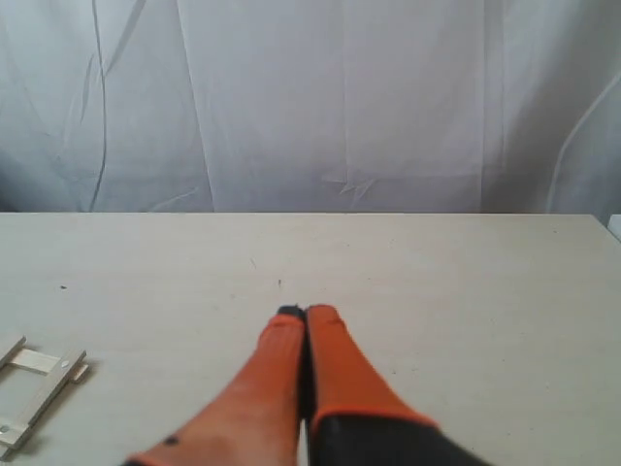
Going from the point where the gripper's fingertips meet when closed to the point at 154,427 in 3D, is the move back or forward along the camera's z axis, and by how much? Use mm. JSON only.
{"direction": "forward", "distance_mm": 285}

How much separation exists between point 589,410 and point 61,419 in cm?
45.0

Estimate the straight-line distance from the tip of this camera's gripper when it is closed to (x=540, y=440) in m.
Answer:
0.356

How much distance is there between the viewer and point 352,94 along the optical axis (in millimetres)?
747

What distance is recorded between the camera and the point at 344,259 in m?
0.619

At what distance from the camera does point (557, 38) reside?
2.249 ft

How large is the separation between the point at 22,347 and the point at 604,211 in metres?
0.858

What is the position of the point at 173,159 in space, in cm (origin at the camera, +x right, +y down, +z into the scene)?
(-23.8, -9.3, 83.9)

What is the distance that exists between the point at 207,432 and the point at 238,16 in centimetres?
72.2

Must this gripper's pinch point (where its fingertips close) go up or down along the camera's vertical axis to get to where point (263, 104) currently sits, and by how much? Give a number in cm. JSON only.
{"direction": "up", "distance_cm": 20.6}

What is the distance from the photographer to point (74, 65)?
0.774m

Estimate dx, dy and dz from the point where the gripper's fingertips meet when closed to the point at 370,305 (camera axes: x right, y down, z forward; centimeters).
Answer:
(6.9, 7.2, 41.5)

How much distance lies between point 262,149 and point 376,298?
368 millimetres

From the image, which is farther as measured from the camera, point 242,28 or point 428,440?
point 242,28

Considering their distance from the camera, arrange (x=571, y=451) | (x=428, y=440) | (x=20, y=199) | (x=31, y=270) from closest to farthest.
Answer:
(x=428, y=440)
(x=571, y=451)
(x=31, y=270)
(x=20, y=199)

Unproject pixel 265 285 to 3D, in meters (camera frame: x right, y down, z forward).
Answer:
(-0.053, 0.088, 0.574)

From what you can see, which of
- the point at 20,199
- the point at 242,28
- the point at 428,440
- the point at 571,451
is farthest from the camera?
the point at 20,199

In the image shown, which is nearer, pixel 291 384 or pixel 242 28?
pixel 291 384

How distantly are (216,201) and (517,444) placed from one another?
0.625 metres

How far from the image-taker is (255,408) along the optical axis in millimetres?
73

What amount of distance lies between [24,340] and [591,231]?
70.6cm

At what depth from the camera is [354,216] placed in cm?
72.3

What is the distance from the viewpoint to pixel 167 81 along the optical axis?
30.27 inches

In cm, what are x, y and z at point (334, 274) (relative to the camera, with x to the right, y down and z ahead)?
(3.1, 7.6, 59.1)

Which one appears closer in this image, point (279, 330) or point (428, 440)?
point (428, 440)

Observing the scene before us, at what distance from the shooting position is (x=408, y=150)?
784 millimetres

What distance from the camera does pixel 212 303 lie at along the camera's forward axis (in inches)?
21.54
